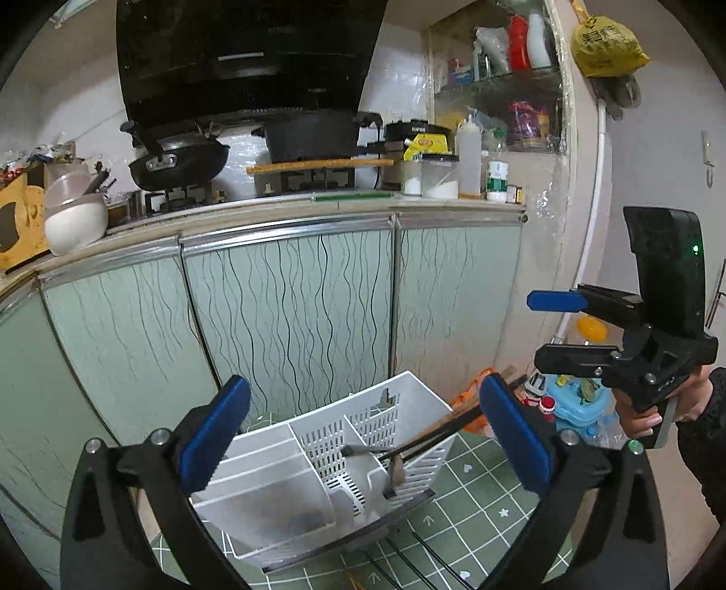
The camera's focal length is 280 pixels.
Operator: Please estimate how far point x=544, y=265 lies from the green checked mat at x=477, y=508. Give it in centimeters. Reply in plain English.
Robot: Going straight from point x=544, y=265 to the green checked mat at x=477, y=508 covers 67.0 centimeters.
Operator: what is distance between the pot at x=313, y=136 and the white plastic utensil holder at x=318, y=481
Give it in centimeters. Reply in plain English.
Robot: The straight-line distance between the pot at x=313, y=136 and the white plastic utensil holder at x=318, y=481 is 75.6 centimeters.
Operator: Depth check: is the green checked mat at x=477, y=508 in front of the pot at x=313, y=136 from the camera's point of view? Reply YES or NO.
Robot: YES
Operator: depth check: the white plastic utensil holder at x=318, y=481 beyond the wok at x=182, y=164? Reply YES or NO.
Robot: NO
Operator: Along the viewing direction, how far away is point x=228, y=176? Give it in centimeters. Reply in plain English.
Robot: From the lens, point x=228, y=176 is about 89.9 centimeters away.
